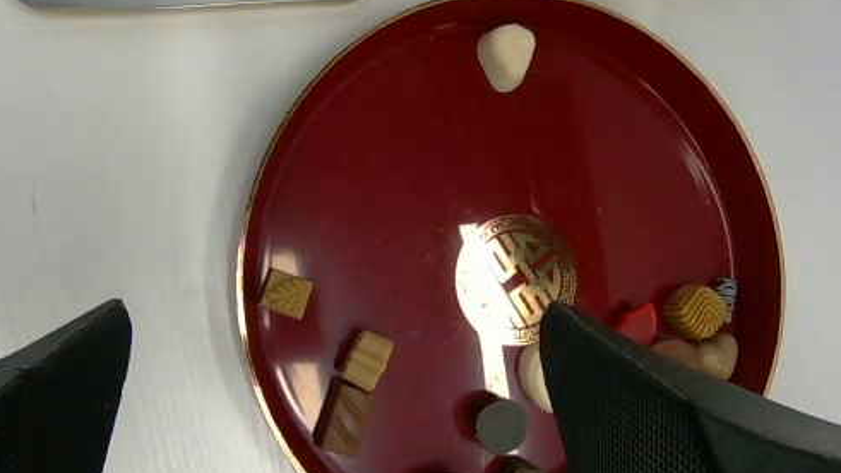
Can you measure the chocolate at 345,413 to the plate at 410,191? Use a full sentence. The straight-line distance between the chocolate at 345,413 and the plate at 410,191 is 11.8 centimetres.
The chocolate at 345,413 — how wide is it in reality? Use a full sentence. Edge to edge, the chocolate at 345,413 spans 2.1 centimetres.
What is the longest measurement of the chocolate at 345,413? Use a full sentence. The estimated length of the chocolate at 345,413 is 3.3 centimetres.
